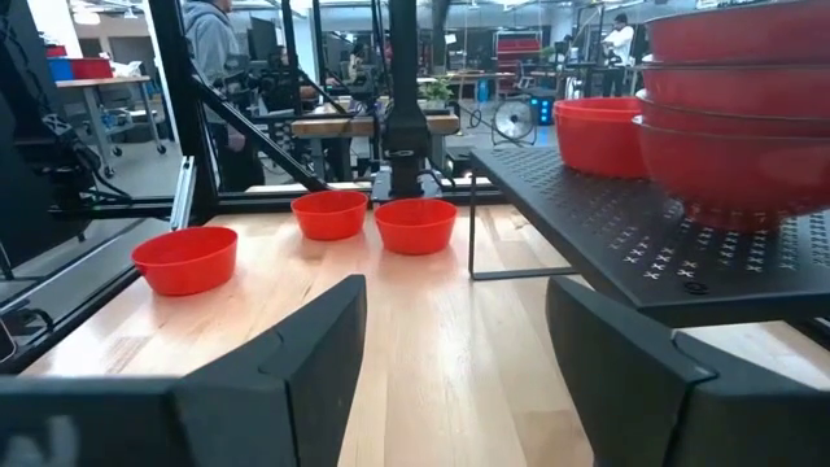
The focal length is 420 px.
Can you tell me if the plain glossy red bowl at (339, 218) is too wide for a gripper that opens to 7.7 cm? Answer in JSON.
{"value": true}
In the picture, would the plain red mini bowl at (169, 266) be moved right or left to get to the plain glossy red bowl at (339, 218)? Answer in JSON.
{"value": "right"}
